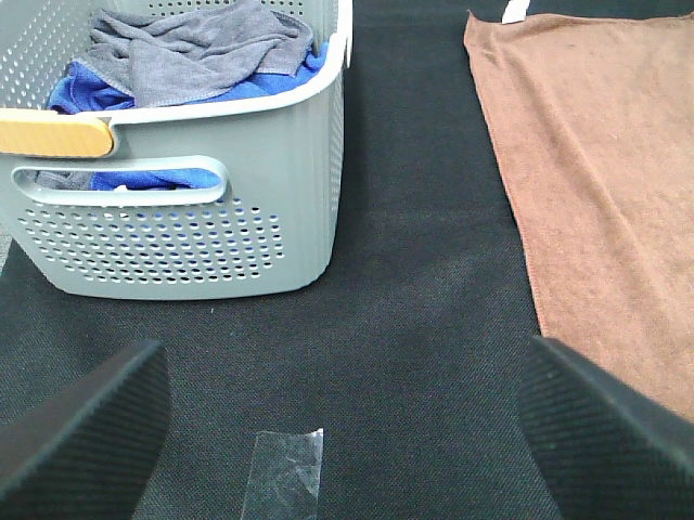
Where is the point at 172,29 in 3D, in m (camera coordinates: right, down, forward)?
(-0.188, -0.226, 0.590)

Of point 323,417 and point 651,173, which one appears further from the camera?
point 651,173

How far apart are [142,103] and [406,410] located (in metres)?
0.350

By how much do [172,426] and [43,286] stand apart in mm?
171

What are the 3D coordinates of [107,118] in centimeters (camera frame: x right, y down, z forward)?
(-12.1, -6.0, 27.5)

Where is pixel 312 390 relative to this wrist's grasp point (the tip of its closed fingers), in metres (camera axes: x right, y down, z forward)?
(-0.022, 0.076, 0.254)

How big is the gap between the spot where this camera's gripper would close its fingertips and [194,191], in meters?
0.226

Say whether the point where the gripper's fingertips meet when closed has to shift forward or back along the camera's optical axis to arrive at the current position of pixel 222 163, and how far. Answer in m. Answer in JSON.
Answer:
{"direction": "forward", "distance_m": 0.183}

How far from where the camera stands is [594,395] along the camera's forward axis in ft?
0.301

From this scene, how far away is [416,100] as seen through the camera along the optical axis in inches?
23.19

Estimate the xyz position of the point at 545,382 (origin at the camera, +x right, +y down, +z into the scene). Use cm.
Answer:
(4.0, 2.9, 10.8)

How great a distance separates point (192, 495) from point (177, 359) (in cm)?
9.7

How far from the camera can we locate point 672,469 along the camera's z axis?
7.1 cm

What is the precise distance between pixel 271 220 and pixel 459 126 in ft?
0.941

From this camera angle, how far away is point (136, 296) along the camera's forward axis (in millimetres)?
415

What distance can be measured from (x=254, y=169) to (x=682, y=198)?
15.55 inches

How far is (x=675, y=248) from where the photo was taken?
0.447 metres

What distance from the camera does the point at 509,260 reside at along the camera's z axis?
44.5 cm

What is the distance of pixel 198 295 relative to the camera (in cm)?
41.0

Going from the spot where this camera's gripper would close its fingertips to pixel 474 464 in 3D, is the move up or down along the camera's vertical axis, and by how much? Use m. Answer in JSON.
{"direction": "down", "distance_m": 0.112}

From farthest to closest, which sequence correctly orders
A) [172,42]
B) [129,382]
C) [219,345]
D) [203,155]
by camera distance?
[172,42] → [219,345] → [203,155] → [129,382]

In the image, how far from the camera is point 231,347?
0.398 m

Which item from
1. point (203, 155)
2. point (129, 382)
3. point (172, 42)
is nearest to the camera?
point (129, 382)

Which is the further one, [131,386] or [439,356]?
[439,356]

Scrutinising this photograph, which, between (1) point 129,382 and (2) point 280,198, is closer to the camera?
(1) point 129,382

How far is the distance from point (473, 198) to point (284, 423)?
0.854ft

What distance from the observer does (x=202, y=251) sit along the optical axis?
0.370m
